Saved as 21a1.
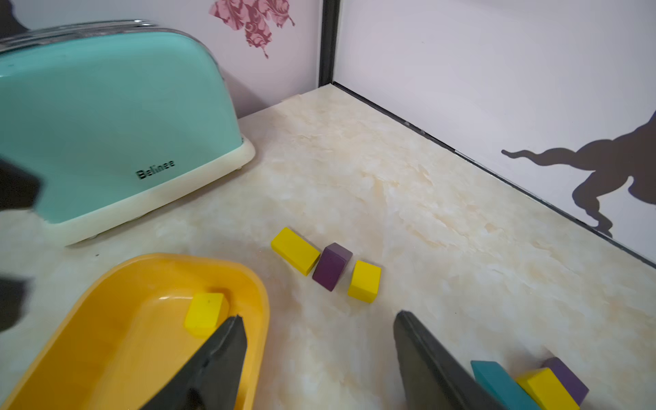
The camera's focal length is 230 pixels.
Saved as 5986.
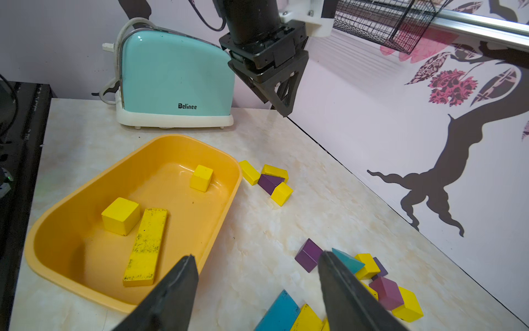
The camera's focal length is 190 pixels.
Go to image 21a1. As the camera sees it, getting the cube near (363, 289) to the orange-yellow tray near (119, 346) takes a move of 242 mm to the left, 42 mm down and 28 mm back.
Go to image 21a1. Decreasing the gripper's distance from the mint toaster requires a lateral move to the left.
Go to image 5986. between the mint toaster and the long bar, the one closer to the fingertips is the long bar.
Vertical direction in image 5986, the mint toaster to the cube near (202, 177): down.
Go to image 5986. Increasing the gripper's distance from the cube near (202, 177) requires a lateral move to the right.
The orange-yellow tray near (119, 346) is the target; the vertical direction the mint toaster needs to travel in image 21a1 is down.
